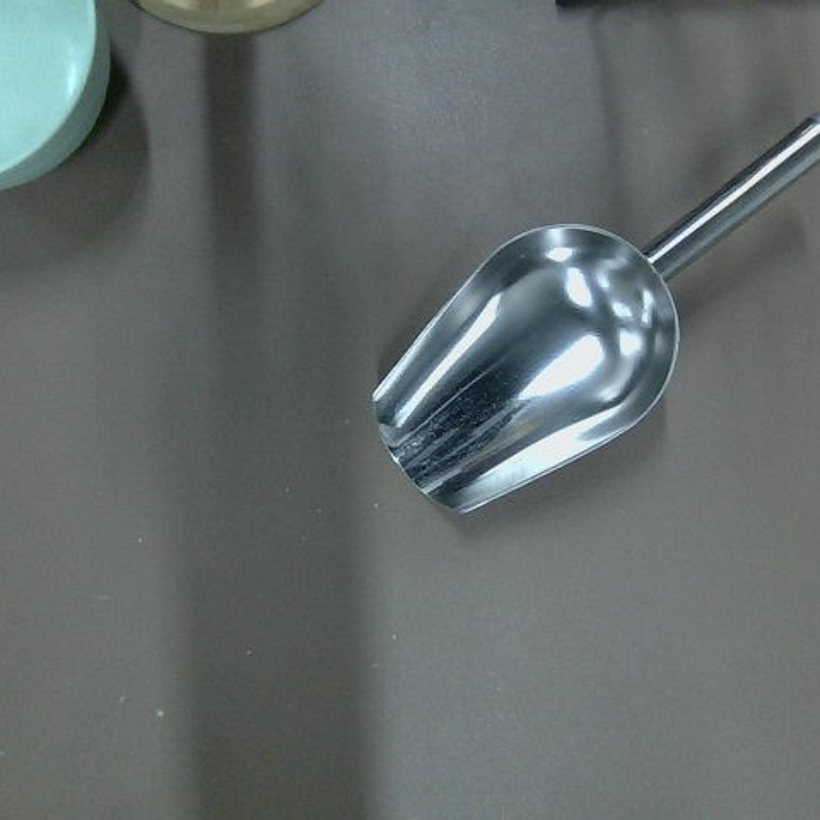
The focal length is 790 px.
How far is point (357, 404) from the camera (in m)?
0.384
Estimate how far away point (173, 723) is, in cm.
37.8
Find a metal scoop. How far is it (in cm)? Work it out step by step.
Position in the image: (525, 366)
Endpoints: (547, 228), (675, 356)
Apparent size = √((675 - 547)² + (356 - 228)²) = 181 px
Actual size ≈ 7.9 cm
Depth = focal length × actual size / apparent size = 790 × 7.9 / 181 = 34.5 cm
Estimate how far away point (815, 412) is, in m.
0.382
